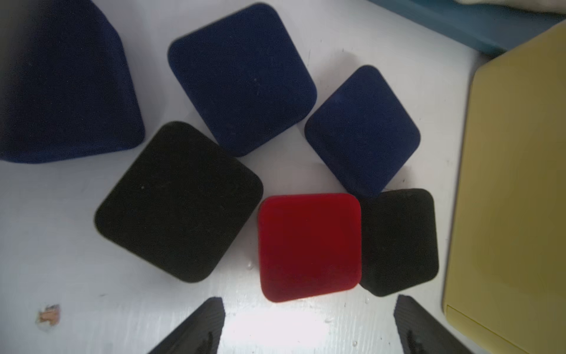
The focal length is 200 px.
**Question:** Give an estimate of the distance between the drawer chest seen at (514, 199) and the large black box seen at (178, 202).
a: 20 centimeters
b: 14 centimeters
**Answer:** a

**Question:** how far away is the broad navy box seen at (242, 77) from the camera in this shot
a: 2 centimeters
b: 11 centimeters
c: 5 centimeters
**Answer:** b

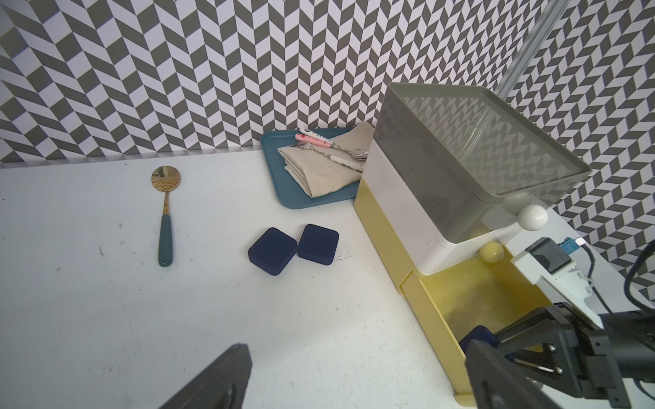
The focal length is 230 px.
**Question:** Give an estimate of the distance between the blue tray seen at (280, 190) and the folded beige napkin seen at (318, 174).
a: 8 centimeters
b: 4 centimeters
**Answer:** a

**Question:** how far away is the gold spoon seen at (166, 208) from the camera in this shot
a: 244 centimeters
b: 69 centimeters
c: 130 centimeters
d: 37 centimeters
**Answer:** d

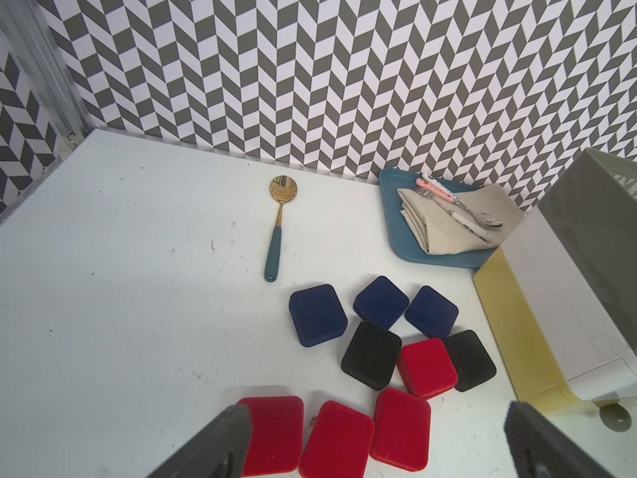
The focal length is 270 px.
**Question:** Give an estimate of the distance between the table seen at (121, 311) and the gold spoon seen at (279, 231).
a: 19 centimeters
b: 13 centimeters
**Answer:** a

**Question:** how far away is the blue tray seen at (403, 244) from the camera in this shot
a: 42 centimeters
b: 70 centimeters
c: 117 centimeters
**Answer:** a

